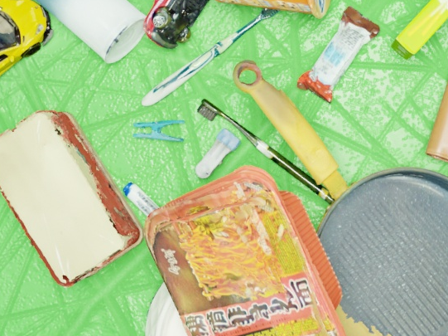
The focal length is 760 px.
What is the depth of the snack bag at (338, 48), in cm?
80.7
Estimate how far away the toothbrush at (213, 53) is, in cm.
81.6
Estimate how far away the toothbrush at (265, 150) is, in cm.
80.7
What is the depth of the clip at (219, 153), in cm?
80.2
